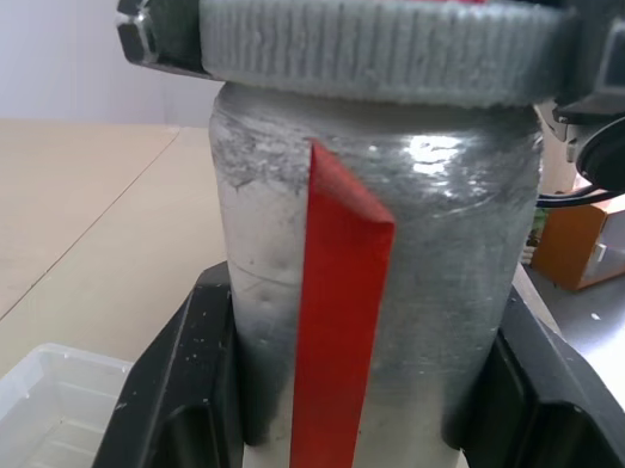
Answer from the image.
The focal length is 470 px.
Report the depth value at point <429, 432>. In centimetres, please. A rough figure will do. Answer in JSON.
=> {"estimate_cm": 7}
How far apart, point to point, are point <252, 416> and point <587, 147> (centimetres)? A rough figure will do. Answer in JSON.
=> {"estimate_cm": 26}
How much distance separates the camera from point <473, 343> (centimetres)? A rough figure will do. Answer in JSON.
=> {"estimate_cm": 6}
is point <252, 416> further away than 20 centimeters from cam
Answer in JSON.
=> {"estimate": false}
